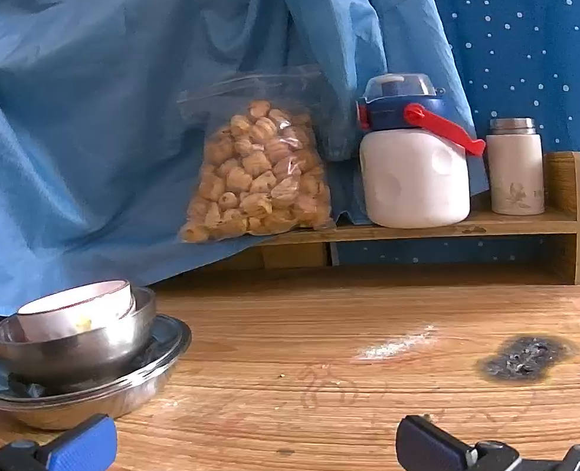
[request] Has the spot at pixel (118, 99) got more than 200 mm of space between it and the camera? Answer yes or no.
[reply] yes
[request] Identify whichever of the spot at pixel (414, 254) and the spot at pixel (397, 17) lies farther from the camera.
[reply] the spot at pixel (414, 254)
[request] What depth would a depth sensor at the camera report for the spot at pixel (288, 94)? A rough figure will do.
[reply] approx. 526 mm
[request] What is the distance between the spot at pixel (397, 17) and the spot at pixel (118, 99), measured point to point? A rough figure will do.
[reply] approx. 364 mm
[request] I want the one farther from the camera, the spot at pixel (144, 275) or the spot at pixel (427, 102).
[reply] the spot at pixel (144, 275)
